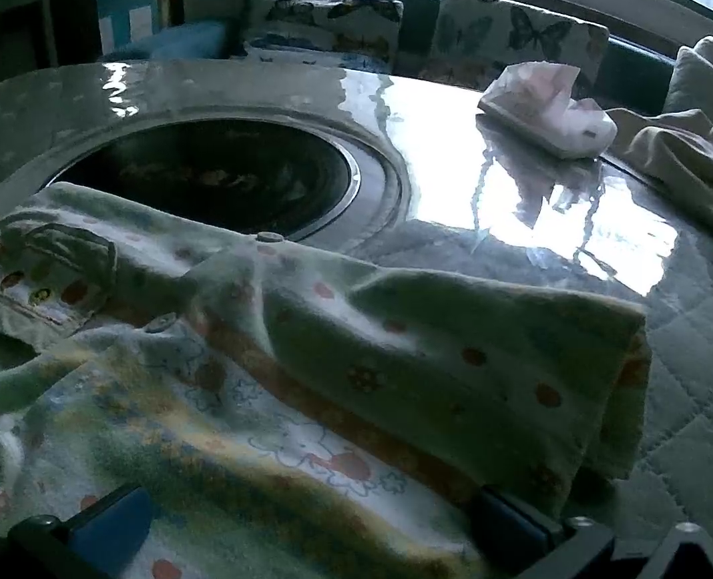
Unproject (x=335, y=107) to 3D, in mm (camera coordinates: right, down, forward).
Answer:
(-17, -175, 454)

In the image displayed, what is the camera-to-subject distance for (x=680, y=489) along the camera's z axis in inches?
6.26

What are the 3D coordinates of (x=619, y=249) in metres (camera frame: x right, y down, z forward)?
(0.175, -0.032, 0.298)

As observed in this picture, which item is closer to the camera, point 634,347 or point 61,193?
point 634,347

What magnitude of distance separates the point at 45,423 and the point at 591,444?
0.648 feet

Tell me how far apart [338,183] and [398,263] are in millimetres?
100

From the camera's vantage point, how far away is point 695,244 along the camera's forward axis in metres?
0.328

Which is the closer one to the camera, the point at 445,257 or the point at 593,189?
the point at 445,257

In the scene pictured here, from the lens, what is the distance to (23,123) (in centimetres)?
44.7

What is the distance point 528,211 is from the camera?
32.0 cm

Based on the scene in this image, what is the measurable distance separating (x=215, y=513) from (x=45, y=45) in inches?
116.54

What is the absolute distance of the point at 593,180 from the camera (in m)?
0.384

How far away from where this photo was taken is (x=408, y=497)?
14.5 centimetres

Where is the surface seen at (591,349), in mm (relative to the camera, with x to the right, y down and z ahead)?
(83, 18, 160)

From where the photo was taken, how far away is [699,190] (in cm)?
36.9

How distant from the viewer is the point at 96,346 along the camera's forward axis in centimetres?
17.8

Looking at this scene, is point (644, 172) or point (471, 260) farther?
point (644, 172)

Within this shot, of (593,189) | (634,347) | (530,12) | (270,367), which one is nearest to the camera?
(634,347)

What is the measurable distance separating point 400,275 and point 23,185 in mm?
313

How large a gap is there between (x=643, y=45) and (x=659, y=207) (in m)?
1.962

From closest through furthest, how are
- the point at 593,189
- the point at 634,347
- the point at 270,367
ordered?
1. the point at 634,347
2. the point at 270,367
3. the point at 593,189

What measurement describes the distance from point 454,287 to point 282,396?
0.252ft

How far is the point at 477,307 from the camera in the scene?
18.1 centimetres
